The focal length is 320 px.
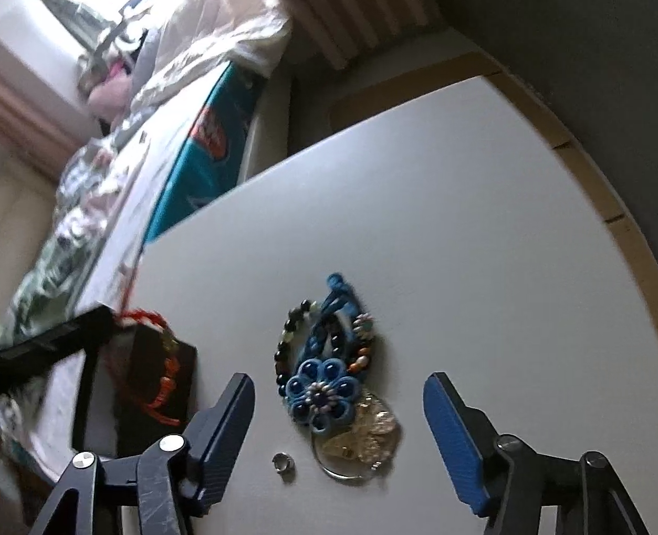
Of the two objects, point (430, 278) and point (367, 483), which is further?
point (430, 278)

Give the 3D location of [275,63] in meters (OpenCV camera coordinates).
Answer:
(-0.188, -0.722, 0.965)

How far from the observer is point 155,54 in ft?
3.948

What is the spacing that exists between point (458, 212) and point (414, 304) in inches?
2.48

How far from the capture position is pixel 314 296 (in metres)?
0.208

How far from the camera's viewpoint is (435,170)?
0.207 metres

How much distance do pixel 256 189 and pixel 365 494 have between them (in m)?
0.273

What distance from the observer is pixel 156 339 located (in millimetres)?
210

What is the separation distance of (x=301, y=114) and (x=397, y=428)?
137.6cm

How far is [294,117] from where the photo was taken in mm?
1283

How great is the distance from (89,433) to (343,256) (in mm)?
273

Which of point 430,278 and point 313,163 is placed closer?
point 430,278

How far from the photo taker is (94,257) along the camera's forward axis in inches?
19.74

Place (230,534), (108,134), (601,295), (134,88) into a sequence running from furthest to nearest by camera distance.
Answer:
1. (108,134)
2. (134,88)
3. (230,534)
4. (601,295)

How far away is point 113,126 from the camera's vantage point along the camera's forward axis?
137.5 cm

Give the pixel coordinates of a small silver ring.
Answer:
[283, 463]

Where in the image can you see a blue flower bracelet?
[322,390]

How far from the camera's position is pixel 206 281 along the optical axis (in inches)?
10.91

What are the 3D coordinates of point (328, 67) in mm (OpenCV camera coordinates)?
(-7, -964, 1339)

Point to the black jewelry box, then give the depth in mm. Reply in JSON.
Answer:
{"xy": [154, 382], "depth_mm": 198}

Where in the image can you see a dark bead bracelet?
[285, 337]
